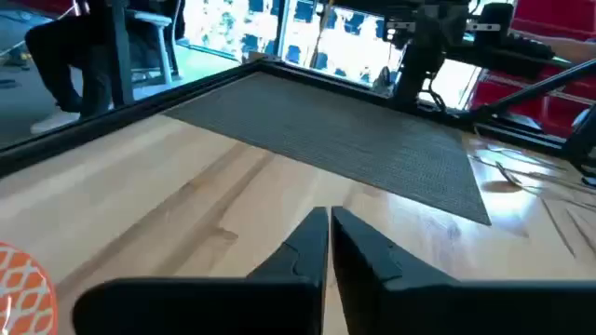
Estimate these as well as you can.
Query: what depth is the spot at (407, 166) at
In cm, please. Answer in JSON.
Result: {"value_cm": 46.2}
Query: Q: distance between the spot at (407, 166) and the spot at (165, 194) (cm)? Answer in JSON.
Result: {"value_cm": 34.1}
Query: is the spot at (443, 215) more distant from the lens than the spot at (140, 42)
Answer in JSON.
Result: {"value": false}
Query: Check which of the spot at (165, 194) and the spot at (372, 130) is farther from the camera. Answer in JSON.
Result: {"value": "spot at (372, 130)"}
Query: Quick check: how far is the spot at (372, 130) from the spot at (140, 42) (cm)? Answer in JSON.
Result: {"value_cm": 161.2}
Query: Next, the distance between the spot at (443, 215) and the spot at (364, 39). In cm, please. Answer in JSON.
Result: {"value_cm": 310.2}
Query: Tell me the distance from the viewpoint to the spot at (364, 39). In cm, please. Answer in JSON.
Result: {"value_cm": 309.4}
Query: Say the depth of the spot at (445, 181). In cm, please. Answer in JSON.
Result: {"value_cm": 44.4}
